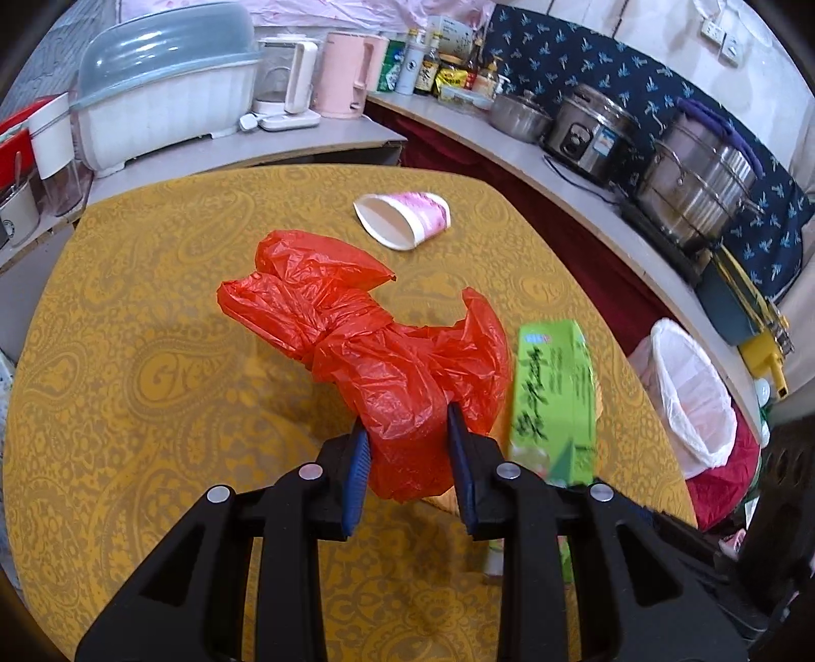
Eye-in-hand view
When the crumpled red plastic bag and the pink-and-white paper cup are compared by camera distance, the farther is the pink-and-white paper cup.
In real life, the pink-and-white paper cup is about 10 cm long.
